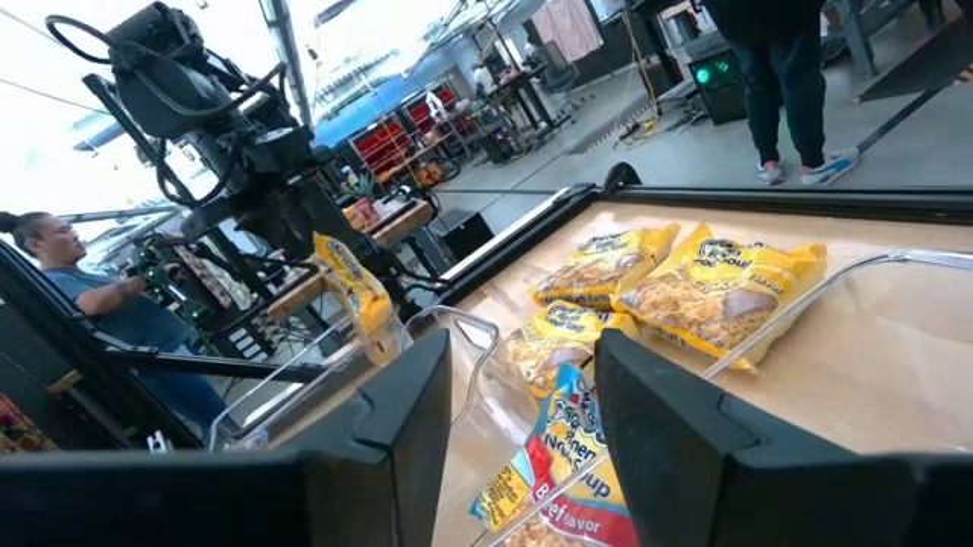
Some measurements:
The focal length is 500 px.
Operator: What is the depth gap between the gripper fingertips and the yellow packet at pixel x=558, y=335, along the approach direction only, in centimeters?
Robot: about 29.2 cm
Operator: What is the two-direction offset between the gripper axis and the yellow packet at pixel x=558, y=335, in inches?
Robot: 2.1 in right and 5.8 in down
